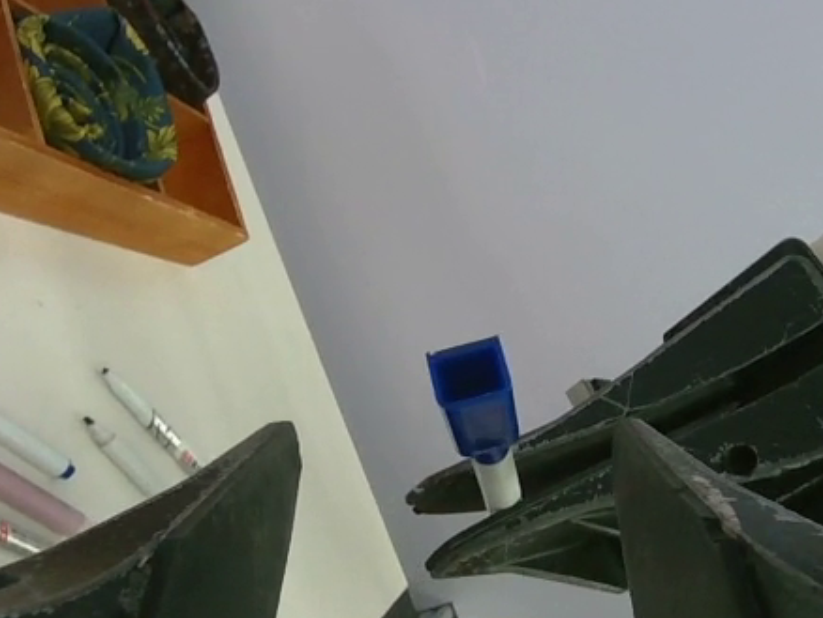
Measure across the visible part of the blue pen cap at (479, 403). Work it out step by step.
Physical span ≈ 1.2 cm
Edge pixels: (445, 412), (512, 395)
Span in the image = sqrt((512 - 445)^2 + (412 - 395)^2) = 69 px
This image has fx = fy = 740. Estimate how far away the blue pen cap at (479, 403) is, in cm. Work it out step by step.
Distance from the camera = focal length * physical span / span in the image = 740 * 1.2 / 69 = 12.9 cm
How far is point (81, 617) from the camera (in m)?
0.064
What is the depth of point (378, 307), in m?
0.701
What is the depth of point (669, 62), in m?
0.639
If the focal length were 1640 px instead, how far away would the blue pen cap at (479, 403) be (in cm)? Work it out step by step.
Distance from the camera = focal length * physical span / span in the image = 1640 * 1.2 / 69 = 28.5 cm
